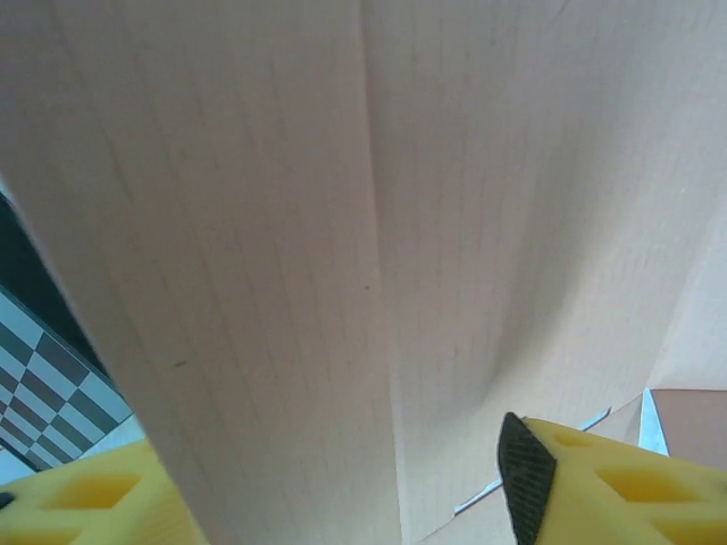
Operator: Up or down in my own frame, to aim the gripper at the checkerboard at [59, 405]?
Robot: Down.
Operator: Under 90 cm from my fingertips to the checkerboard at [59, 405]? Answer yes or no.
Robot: Yes.
